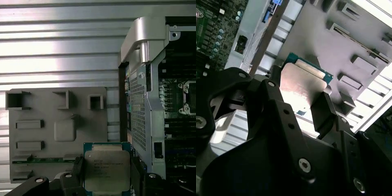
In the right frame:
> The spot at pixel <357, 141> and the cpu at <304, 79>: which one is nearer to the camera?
the spot at pixel <357, 141>
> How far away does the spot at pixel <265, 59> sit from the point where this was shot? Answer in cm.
35.4 centimetres
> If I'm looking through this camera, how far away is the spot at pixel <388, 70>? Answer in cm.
36.9 centimetres
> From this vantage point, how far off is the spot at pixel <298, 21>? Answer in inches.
12.2 inches
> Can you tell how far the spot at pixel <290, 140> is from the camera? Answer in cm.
7.1 centimetres
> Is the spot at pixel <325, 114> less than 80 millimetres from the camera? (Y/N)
N
